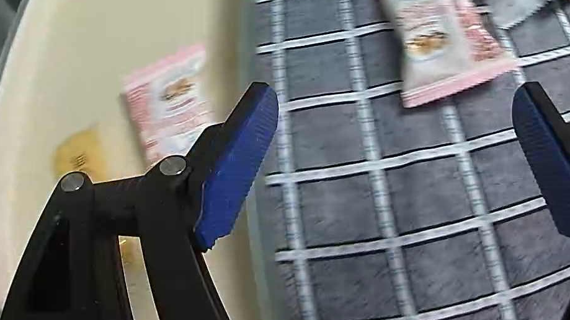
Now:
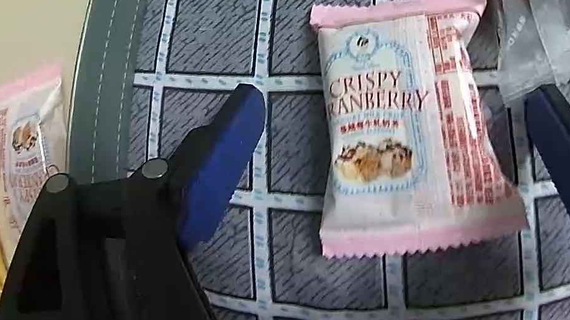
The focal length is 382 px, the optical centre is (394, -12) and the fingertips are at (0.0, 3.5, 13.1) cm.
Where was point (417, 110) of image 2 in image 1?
[445, 14]
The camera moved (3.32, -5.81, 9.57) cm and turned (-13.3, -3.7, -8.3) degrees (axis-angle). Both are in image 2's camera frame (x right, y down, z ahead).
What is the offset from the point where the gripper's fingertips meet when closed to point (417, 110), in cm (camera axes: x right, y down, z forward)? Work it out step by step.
Match in image 1: (445, 14)
Lens distortion: small
Corrected for the turn = (445, 14) rotated by (13.3, 3.7, 8.3) degrees = (473, -66)
Shift in y = -66 - 110 = -176 px
Pixels from centre = -66 - (-12) = -54 px
Depth = (focal length · move down - pixels from centre · move ahead) / shift = (382 · (-5.81) - (-54) · 9.57) / (-176) = (-2219.42 - (-516.78)) / (-176) = -1702.64 / (-176) = 9.7 cm
Right of the camera = (x - centre x) · depth / focal length = (417 - 394) · 9.7 / 382 = 0.6 cm
Down from the camera = (y - centre y) · depth / focal length = (110 - (-12)) · 9.7 / 382 = 3.1 cm
Offset = (right, down, depth) - fingertips = (0.6, 3.1, 9.7) - (0.0, 3.5, 13.1) = (0.6, -0.4, -3.4) cm
Between the fingers? maybe
